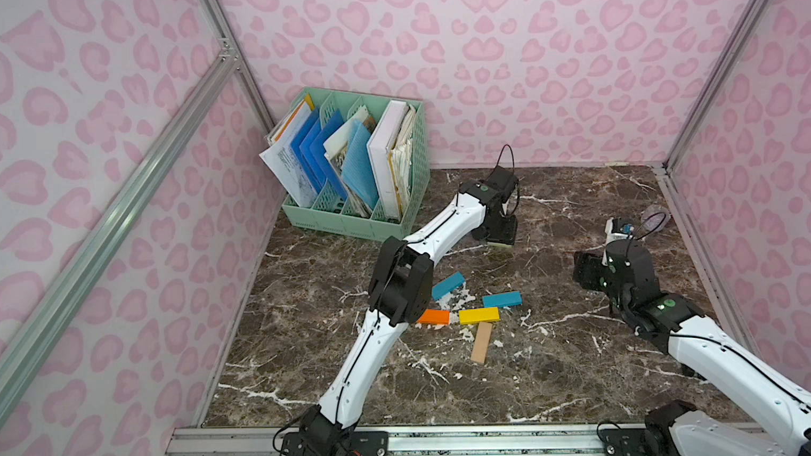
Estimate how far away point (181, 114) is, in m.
0.785
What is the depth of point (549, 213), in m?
1.121
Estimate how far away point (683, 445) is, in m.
0.620
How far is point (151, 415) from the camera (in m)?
0.731
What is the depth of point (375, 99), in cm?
104.0
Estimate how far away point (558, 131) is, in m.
1.184
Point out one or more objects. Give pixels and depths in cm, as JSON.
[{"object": "yellow building block", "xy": [489, 314], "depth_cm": 91.6}, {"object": "natural wood building block", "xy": [480, 352], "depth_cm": 87.0}, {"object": "blue folders", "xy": [309, 144], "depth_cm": 98.1}, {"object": "green plastic file basket", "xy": [351, 163], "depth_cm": 92.5}, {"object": "white booklets stack", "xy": [389, 140], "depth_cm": 93.8}, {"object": "white paper sheets", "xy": [277, 154], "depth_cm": 93.8}]
